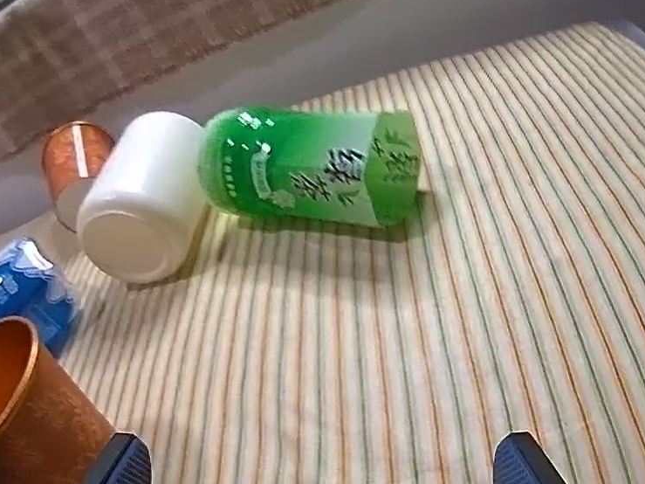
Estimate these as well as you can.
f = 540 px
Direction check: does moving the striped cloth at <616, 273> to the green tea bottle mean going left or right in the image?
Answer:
left
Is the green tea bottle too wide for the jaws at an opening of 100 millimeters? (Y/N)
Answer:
N
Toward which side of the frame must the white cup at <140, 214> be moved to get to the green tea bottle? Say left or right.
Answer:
right
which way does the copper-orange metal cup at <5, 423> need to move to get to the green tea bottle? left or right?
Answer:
right
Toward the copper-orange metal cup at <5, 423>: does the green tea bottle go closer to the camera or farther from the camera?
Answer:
closer
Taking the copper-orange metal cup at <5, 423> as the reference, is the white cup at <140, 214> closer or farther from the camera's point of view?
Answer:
farther
